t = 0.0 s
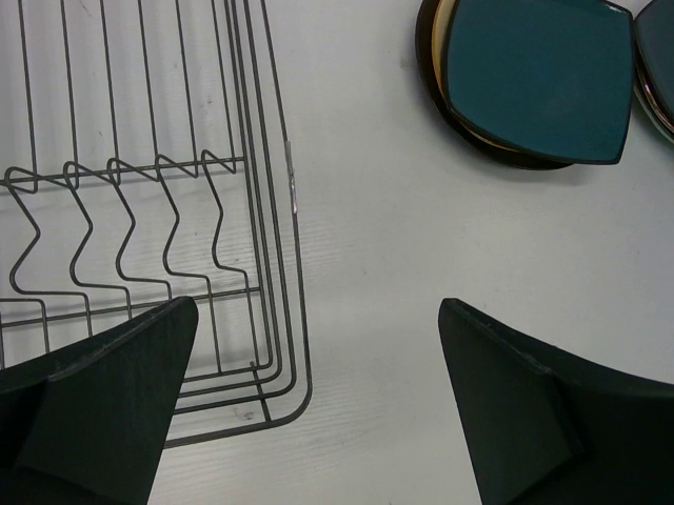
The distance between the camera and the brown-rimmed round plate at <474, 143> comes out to 36.1 centimetres.
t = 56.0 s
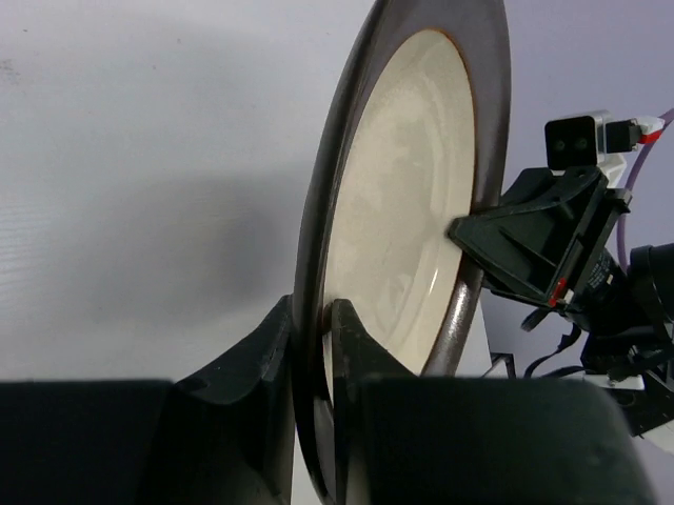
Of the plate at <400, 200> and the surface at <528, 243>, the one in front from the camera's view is the plate at <400, 200>.
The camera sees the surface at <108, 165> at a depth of 30.2 centimetres.
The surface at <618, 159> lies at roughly 30.6 centimetres from the camera.
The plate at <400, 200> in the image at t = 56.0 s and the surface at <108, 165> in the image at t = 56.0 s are 23.0 centimetres apart.
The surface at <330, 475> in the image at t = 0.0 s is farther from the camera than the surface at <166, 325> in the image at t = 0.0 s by 21.8 centimetres.
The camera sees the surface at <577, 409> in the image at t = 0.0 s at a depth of 6.6 centimetres.
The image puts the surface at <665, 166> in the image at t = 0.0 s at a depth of 43.3 centimetres.
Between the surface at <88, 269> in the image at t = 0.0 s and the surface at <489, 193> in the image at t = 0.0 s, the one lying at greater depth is the surface at <489, 193> in the image at t = 0.0 s.
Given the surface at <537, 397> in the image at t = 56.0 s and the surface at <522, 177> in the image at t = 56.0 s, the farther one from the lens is the surface at <522, 177> in the image at t = 56.0 s.
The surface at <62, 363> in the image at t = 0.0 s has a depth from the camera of 8.5 centimetres.
